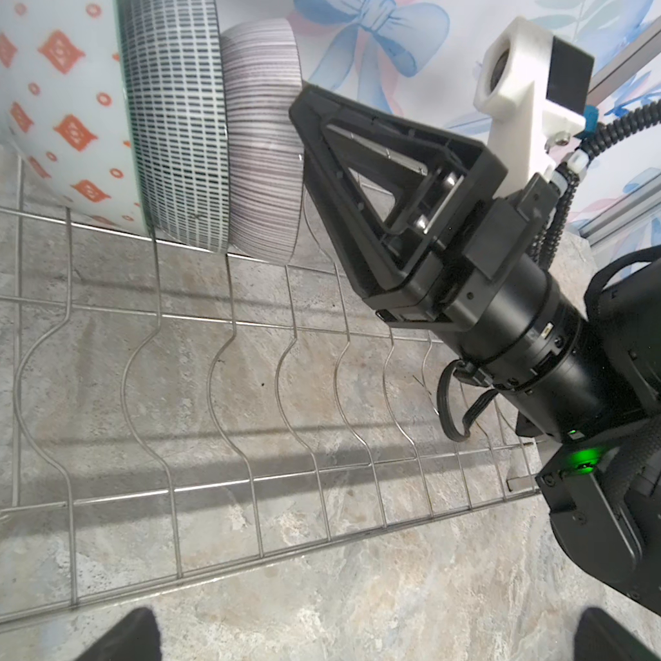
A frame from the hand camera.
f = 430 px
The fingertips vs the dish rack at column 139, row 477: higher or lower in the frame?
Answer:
In the frame, the fingertips appear lower than the dish rack at column 139, row 477.
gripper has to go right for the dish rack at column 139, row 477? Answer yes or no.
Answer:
no
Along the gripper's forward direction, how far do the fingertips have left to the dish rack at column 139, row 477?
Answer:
Around 4.8 in to go.
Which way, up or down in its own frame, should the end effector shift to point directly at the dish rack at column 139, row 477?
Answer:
Go down.
